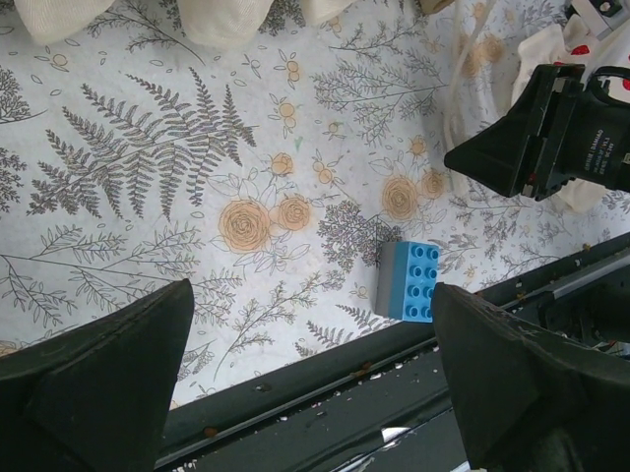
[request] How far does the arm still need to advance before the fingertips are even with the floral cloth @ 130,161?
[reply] It's 0.141 meters.
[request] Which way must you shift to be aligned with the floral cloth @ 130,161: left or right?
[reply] Left.
